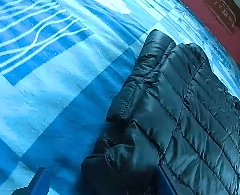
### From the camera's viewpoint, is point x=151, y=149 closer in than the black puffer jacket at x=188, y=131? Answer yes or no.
yes

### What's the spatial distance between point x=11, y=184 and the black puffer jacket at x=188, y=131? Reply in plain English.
Looks like 0.151 m.

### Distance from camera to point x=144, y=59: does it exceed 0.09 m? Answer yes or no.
yes

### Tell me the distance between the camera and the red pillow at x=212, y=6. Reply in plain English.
Looks like 1.255 m.

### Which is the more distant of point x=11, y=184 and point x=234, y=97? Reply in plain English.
Point x=234, y=97, by depth.

